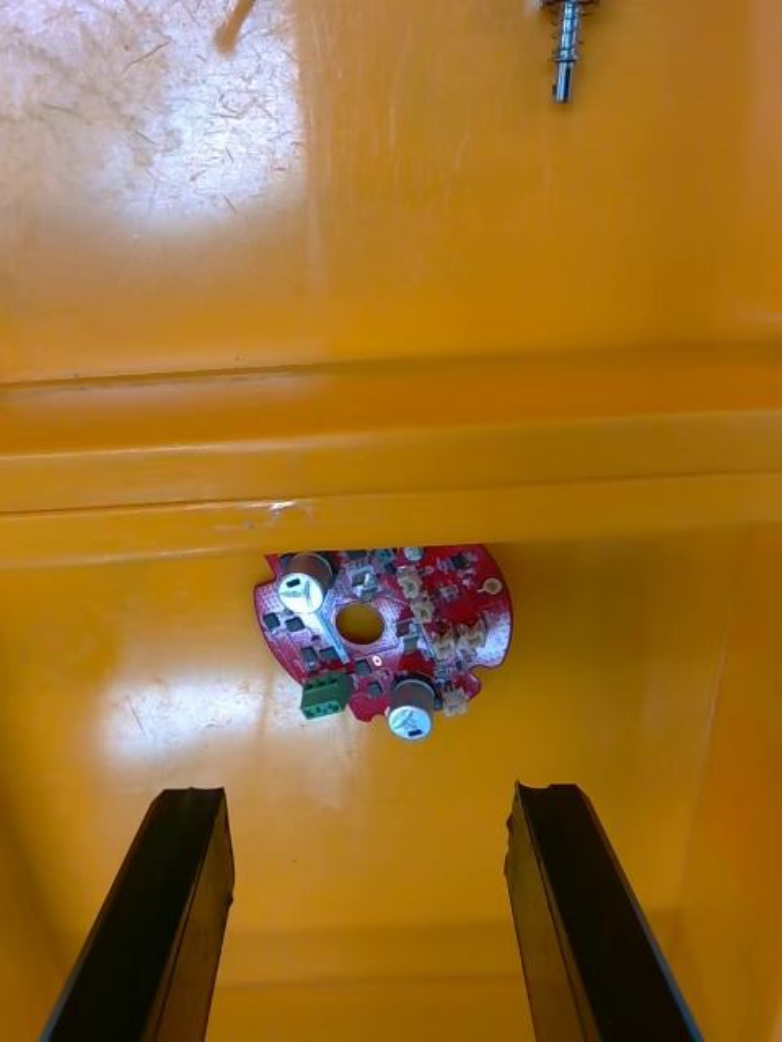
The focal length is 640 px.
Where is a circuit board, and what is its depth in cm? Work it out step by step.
Pixel: (440, 616)
Endpoints: (268, 641), (510, 625)
Apparent span = √((510 − 268)² + (641 − 625)²) = 243 px
Actual span ≈ 8.9 cm
Depth = focal length × actual span / apparent span = 640 × 8.9 / 243 = 23.4 cm
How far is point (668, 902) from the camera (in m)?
0.296
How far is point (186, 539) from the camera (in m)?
0.156
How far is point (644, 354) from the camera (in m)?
0.201
